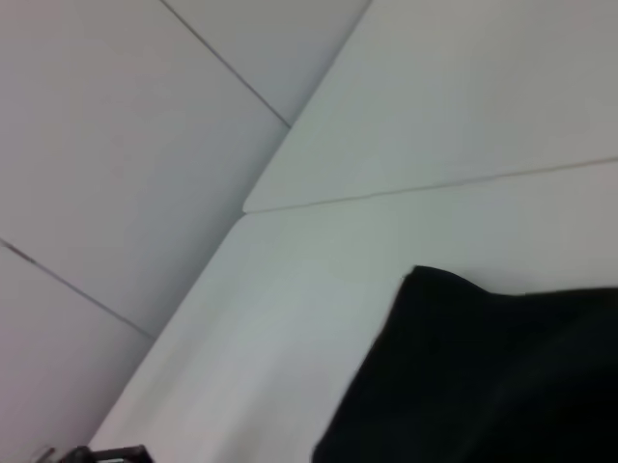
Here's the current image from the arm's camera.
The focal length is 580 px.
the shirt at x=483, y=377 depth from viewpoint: 34.6 centimetres.
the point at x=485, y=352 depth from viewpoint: 35.7 centimetres.
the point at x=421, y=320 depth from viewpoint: 41.0 centimetres.
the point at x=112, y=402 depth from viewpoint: 80.4 centimetres.
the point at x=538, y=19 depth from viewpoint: 59.5 centimetres.
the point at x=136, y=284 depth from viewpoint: 82.1 centimetres.
